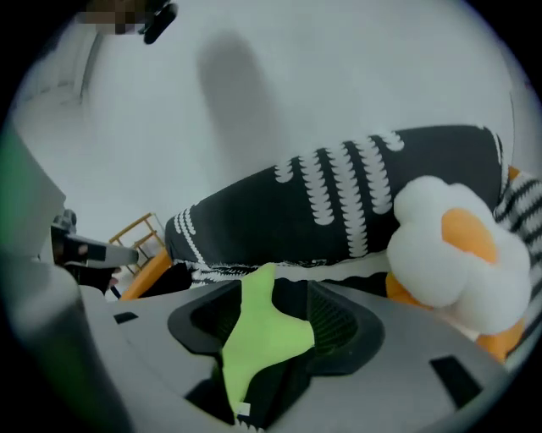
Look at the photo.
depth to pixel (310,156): 11.0 inches
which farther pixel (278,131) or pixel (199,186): pixel (199,186)
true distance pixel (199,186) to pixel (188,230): 8.3 inches
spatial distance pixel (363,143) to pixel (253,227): 14.1 inches
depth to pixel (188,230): 20.6 inches
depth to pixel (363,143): 8.9 inches
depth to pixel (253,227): 15.0 inches
